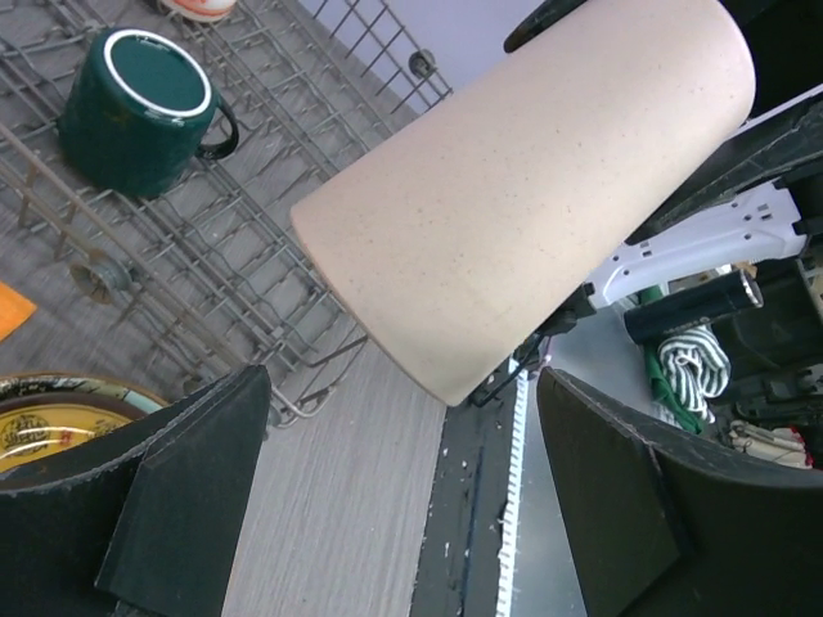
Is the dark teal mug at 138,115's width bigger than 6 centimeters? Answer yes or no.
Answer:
Yes.
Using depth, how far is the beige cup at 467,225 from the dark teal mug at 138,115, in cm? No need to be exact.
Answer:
Roughly 30 centimeters.
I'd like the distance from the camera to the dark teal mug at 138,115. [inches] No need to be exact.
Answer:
Roughly 13 inches.
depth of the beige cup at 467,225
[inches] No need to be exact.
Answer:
Roughly 5 inches.
